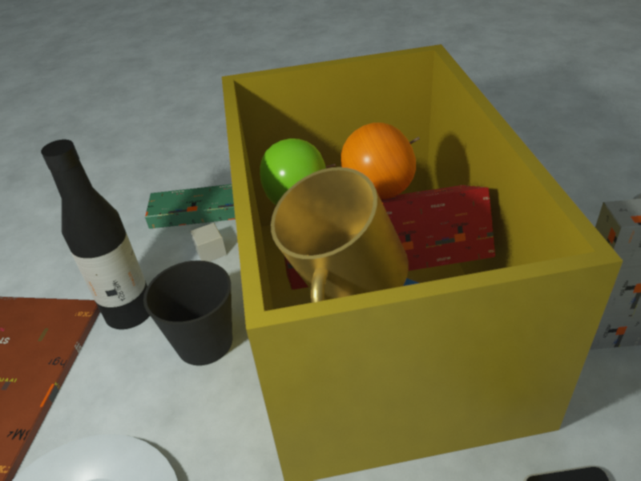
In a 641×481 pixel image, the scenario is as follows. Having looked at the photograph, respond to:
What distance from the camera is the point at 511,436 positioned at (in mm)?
532

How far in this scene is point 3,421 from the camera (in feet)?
1.900

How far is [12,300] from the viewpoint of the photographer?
0.708m

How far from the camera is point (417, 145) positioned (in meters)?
0.749

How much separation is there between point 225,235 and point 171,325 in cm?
24.3

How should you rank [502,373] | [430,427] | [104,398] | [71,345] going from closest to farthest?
[502,373]
[430,427]
[104,398]
[71,345]

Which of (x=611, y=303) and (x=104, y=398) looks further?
(x=104, y=398)

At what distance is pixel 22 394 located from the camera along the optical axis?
1.973 feet

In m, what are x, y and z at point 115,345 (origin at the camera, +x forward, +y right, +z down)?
(0.658, -0.234, 0.119)

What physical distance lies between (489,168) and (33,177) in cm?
73.2

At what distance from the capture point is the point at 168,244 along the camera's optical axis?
782 mm

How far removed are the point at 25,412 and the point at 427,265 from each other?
0.430 m

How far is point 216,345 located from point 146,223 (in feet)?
0.944

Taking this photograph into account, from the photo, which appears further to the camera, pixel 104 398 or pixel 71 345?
pixel 71 345

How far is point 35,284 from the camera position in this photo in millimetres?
744

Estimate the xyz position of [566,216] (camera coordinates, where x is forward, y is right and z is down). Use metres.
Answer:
(0.435, 0.185, -0.018)

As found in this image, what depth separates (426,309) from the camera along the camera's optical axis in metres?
0.392

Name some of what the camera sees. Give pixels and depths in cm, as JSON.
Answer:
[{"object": "mug", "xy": [332, 224], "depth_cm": 50.7}, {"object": "block", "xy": [208, 242], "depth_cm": 73.1}, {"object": "cup", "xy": [189, 302], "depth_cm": 65.0}, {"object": "box", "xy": [190, 206], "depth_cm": 80.5}]
